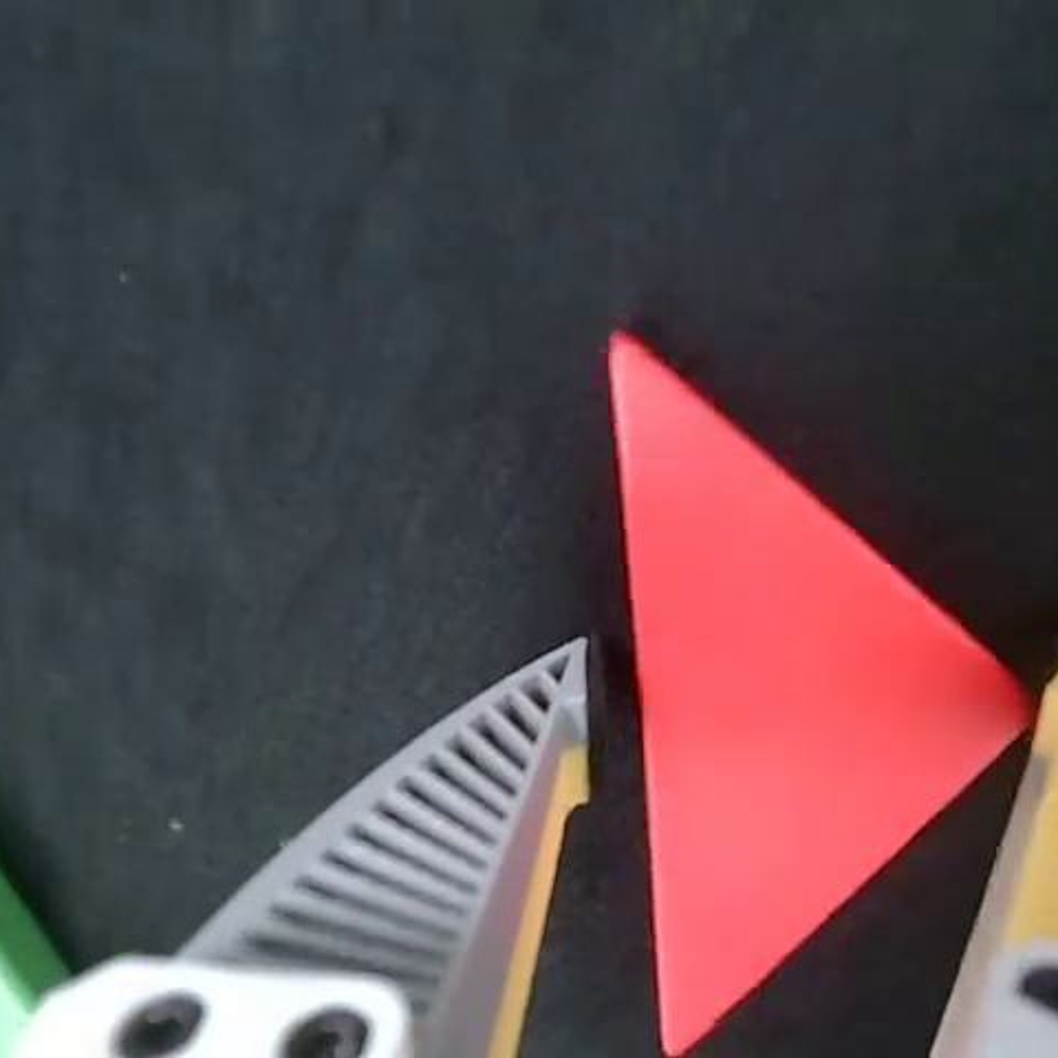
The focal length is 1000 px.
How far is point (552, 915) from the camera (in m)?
0.13
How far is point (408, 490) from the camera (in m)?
0.11
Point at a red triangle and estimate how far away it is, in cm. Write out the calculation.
Pixel: (818, 706)
Endpoints: (642, 694), (998, 667)
Size in the image = sqrt((998 - 642)**2 + (694 - 667)**2) = 357 px
Physical size ~ 4.3 cm
Depth = focal length * physical size / size in the image = 1000 * 4.3 / 357 = 12.0 cm
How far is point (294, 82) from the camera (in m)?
0.10
